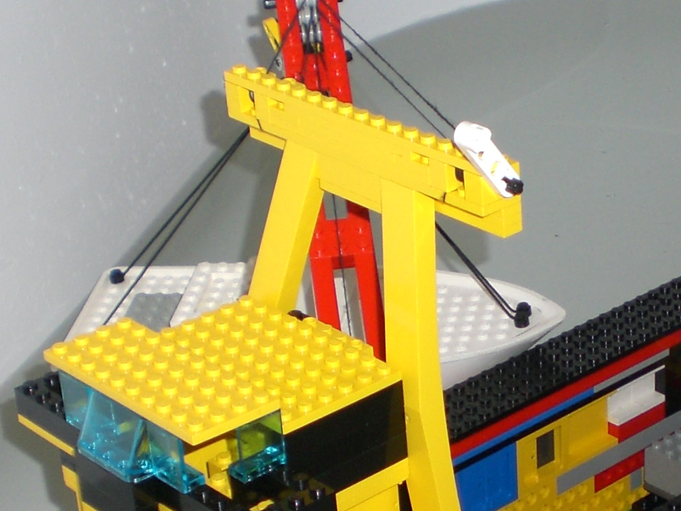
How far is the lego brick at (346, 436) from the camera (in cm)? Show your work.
Opposite edges: (289, 472), (405, 418)
Real size: about 4.0 cm
Apparent size = sqrt((405 - 289)^2 + (472 - 418)^2) = 128 px
Focal length: about 1940 px
Distance from the camera = focal length * real size / apparent size = 1940 * 4.0 / 128 = 60.6 cm
